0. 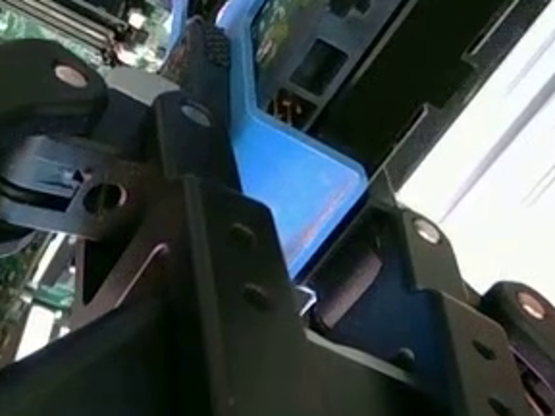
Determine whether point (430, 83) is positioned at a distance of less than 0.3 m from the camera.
yes
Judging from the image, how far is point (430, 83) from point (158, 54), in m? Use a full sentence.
The distance separating point (430, 83) and point (158, 54) is roughly 0.272 m.
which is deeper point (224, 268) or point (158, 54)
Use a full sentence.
Checking point (224, 268) against point (158, 54), the farther from the camera turns out to be point (158, 54).
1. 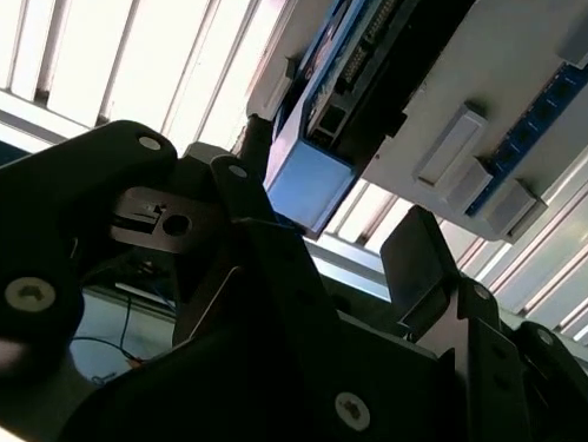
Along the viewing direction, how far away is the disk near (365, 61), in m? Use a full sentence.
From where the picture was taken, the disk near (365, 61) is about 0.134 m away.
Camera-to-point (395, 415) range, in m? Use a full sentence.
Measured from the camera, point (395, 415) is 0.076 m away.
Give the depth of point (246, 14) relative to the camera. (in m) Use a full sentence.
Point (246, 14) is at a depth of 0.269 m.
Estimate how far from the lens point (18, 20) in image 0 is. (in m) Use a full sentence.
The photo places point (18, 20) in image 0 at a depth of 0.377 m.
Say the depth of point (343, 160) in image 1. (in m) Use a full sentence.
The camera is separated from point (343, 160) in image 1 by 0.147 m.
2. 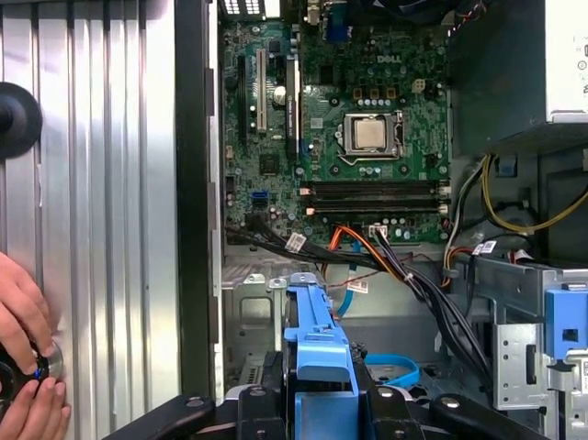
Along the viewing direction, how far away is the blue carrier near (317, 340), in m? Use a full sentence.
From the lens, the blue carrier near (317, 340) is about 0.144 m away.
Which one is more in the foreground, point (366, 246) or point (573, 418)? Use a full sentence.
Of point (366, 246) and point (573, 418), the camera is closer to point (573, 418).
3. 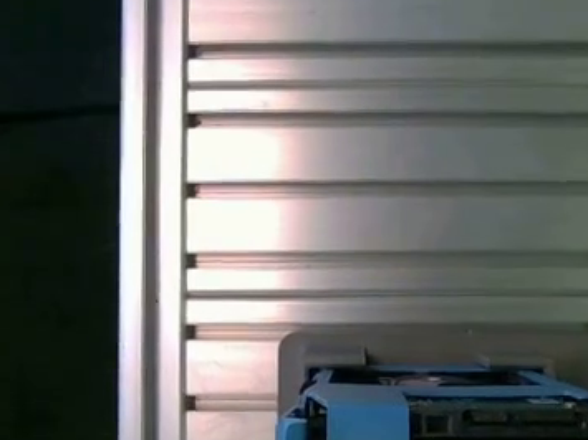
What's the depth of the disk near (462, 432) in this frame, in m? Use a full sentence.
From the lens, the disk near (462, 432) is about 0.202 m away.
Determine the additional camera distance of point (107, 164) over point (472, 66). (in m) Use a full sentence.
The front-to-back separation from point (472, 66) back to point (107, 164) is 0.849 m.
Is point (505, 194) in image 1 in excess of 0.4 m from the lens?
no
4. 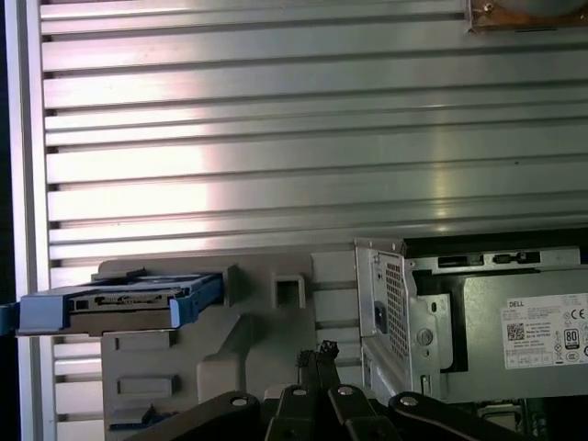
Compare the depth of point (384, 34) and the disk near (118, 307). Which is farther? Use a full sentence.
Of point (384, 34) and the disk near (118, 307), the one farther from the camera is point (384, 34).
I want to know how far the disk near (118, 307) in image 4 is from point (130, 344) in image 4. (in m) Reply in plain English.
Straight-line distance, the disk near (118, 307) in image 4 to point (130, 344) in image 4: 0.160 m.
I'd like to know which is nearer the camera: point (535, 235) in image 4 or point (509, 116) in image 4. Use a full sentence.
Point (535, 235) in image 4 and point (509, 116) in image 4 differ in depth, and the closer of them is point (535, 235) in image 4.
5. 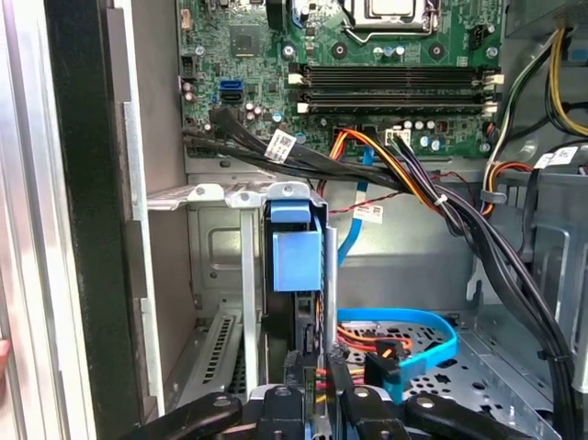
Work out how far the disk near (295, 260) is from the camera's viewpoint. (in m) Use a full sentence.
By my estimate, the disk near (295, 260) is 0.157 m from the camera.
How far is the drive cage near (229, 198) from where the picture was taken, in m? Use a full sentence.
In this image, the depth of the drive cage near (229, 198) is roughly 0.151 m.
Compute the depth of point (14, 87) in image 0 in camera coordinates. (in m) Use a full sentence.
From where the picture was taken, point (14, 87) in image 0 is about 0.099 m away.
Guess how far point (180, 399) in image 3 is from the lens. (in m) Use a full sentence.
By my estimate, point (180, 399) in image 3 is 0.366 m from the camera.
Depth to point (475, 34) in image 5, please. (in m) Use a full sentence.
The camera is separated from point (475, 34) in image 5 by 0.269 m.
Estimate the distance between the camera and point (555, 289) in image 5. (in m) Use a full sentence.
By my estimate, point (555, 289) in image 5 is 0.240 m from the camera.
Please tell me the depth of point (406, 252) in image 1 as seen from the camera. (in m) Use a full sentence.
The range from the camera to point (406, 252) in image 1 is 0.149 m.
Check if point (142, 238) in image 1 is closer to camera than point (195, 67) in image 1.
yes
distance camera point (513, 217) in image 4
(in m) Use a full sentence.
The distance from the camera to point (513, 217) in image 4 is 0.377 m.
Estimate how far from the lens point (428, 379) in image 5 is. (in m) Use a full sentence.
The distance between the camera and point (428, 379) in image 5 comes out to 0.248 m.
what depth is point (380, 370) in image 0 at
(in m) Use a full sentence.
By my estimate, point (380, 370) in image 0 is 0.097 m from the camera.
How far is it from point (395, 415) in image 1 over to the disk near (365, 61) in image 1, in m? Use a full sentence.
The 3D distance between point (395, 415) in image 1 and the disk near (365, 61) in image 1 comes to 0.097 m.
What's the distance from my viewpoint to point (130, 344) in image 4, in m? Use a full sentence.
Relative to the camera, point (130, 344) in image 4 sits at a depth of 0.356 m.
